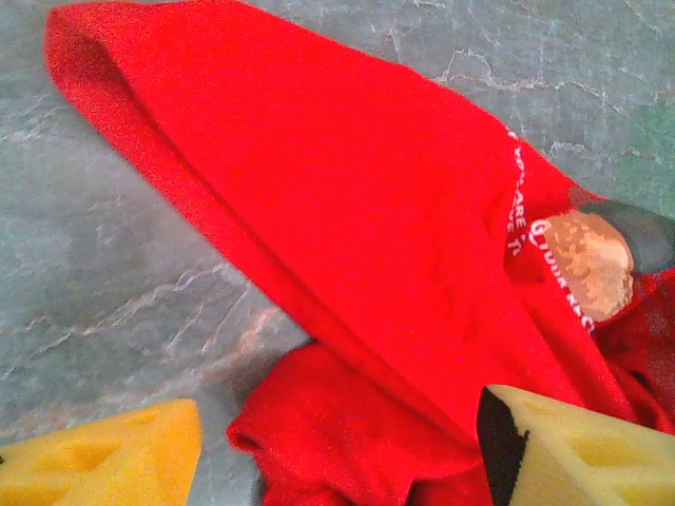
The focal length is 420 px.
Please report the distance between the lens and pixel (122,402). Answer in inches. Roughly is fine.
6 inches
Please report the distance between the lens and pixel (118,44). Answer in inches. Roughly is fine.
5 inches
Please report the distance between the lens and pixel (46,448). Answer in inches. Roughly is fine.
3 inches
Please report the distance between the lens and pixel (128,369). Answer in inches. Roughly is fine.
6 inches
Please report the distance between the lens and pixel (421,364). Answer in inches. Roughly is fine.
7 inches
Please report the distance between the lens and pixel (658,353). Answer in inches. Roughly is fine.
8 inches
